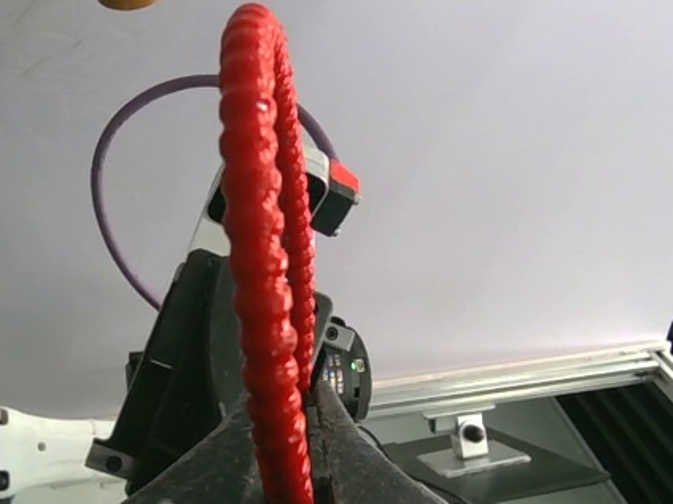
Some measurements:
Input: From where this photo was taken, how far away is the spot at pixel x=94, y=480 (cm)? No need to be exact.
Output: I'd say 53 cm.
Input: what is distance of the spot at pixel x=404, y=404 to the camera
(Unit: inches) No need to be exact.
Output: Close to 35 in.
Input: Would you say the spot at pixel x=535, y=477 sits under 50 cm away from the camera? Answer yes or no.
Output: no
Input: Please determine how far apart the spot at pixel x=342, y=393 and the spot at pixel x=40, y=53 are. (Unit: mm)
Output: Just about 441 mm.
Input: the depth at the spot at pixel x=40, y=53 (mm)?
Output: Estimated at 604 mm.
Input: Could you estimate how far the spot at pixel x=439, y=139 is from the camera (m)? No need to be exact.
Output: Roughly 0.73 m from the viewpoint.
